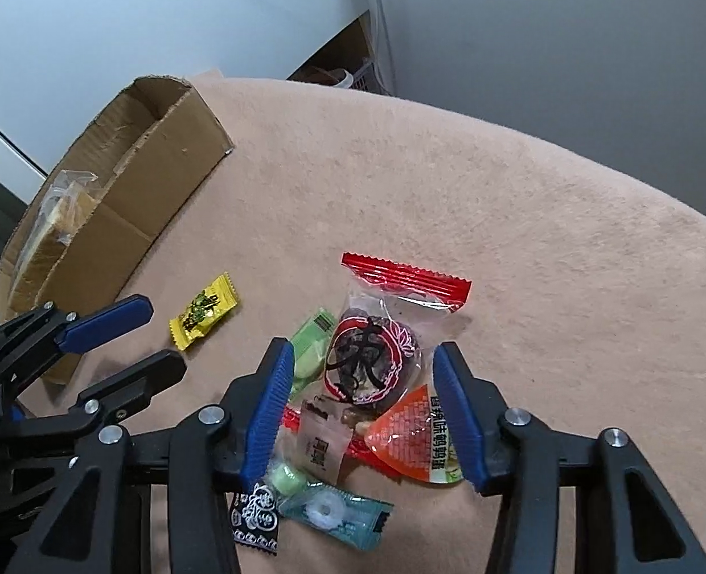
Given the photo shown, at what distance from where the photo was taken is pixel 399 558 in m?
0.12

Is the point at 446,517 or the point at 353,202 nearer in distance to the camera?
the point at 446,517

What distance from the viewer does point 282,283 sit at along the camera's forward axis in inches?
7.29

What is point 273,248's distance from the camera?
0.20 metres

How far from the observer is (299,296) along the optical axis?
0.18m

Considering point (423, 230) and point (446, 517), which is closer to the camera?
point (446, 517)

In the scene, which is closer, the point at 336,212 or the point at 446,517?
the point at 446,517

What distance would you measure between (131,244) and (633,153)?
756 millimetres

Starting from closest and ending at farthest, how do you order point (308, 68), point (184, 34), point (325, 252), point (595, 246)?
1. point (595, 246)
2. point (325, 252)
3. point (184, 34)
4. point (308, 68)

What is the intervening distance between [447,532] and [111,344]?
0.24m

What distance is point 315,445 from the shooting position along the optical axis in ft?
0.41

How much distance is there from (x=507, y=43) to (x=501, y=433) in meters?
0.64

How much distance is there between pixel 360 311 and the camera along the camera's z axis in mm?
135

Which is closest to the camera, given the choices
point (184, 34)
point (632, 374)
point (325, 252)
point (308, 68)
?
point (632, 374)

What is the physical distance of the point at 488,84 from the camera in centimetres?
56.7

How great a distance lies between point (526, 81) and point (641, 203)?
1.693ft

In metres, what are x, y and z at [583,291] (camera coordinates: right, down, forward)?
(0.105, 0.004, 0.136)

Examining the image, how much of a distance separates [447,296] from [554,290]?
0.05 metres

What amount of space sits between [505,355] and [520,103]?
0.62m

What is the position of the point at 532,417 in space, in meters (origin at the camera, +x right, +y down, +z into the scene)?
(0.044, 0.033, 0.074)

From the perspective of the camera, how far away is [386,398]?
0.12 m

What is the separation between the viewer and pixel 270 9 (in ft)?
1.31

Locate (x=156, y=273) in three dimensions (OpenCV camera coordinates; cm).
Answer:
(-13.9, -0.7, 22.0)
